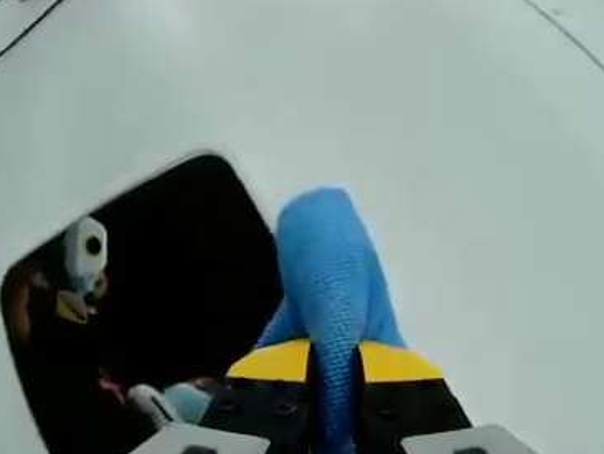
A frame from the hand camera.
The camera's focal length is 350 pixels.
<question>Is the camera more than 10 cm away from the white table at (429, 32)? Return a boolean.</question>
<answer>true</answer>
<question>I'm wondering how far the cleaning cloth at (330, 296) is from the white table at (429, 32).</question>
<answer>~19.8 cm</answer>
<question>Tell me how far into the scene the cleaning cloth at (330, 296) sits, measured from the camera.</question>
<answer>~11.6 cm</answer>
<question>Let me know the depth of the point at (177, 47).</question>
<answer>~20.3 cm</answer>
